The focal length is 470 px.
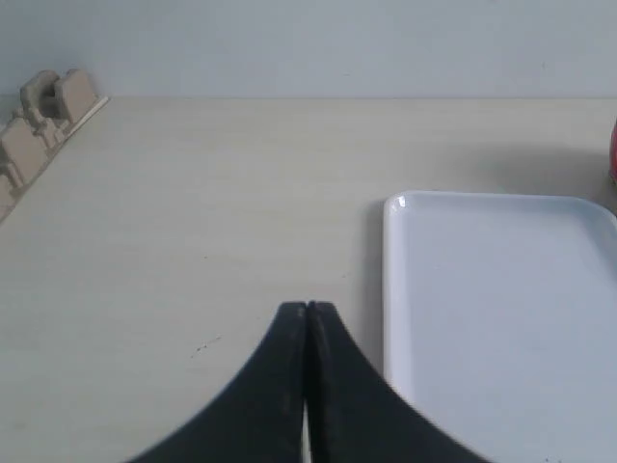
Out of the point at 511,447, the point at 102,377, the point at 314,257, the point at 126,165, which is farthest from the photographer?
the point at 126,165

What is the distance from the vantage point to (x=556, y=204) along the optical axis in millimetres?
433

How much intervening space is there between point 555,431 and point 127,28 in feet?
2.09

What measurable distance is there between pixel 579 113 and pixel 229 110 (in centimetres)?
44.8

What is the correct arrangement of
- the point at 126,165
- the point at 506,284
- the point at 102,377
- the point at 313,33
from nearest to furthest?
the point at 102,377, the point at 506,284, the point at 126,165, the point at 313,33

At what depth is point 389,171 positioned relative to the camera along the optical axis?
0.50 meters

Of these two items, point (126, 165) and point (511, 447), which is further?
point (126, 165)

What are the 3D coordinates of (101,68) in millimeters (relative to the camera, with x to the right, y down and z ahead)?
(-287, -197, 670)

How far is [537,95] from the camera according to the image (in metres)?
0.64

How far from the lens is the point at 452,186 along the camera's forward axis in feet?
1.56

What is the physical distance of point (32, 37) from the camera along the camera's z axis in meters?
0.65

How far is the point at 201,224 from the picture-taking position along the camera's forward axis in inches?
17.44

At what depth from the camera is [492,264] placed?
1.253 feet

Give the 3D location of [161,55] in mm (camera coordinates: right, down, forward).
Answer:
(-197, -210, 649)

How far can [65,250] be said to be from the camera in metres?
0.42

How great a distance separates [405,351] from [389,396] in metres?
0.26

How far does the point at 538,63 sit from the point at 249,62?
375 millimetres

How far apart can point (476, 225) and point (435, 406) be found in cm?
18.8

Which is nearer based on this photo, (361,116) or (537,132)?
(537,132)

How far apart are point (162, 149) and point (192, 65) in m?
0.16

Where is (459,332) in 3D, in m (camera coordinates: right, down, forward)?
(0.105, 0.084, 0.330)

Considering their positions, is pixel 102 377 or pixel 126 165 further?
pixel 126 165

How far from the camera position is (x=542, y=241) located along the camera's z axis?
40.2cm
